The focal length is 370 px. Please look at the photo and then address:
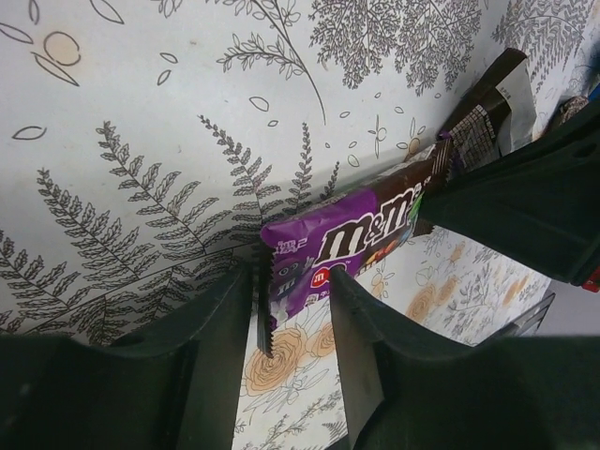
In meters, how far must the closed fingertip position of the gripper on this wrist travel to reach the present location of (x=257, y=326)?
0.029

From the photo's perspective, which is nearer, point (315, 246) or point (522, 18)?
point (315, 246)

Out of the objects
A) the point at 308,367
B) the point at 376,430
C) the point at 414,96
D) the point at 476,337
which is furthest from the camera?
the point at 476,337

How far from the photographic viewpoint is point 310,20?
0.126 metres

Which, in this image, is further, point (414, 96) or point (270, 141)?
point (414, 96)

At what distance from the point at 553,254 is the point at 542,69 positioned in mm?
161

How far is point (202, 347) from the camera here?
0.073 m

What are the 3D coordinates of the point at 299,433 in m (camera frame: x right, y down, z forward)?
(0.005, 0.136, 0.241)

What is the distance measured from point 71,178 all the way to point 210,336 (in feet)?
0.190

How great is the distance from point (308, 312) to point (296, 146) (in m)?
0.091

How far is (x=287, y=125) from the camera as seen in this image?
0.137m

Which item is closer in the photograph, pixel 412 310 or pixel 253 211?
pixel 253 211

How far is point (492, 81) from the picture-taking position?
201 millimetres

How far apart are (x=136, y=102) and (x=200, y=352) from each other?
0.232 feet

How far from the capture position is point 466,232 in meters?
0.203

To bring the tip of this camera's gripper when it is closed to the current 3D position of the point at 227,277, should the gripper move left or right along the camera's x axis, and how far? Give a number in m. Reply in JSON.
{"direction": "left", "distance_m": 0.021}

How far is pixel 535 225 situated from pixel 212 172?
163 mm

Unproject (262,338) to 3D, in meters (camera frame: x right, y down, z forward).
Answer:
(-0.013, 0.047, 0.157)

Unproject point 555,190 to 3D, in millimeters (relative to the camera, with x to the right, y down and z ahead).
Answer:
(125, -18, 173)

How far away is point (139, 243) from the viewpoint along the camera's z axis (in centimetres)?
11.7

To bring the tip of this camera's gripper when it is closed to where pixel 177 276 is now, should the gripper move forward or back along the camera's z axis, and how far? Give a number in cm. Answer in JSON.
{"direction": "back", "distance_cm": 1.8}

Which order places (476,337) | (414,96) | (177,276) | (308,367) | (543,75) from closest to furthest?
(177,276), (414,96), (308,367), (543,75), (476,337)

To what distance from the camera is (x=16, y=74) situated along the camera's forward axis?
8.2 cm

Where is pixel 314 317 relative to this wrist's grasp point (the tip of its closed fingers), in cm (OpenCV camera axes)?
(1.3, 3.0, 4.9)

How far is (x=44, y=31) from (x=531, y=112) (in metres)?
0.238

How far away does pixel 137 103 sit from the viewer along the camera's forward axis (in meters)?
0.101

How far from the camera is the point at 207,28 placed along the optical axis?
0.105 metres
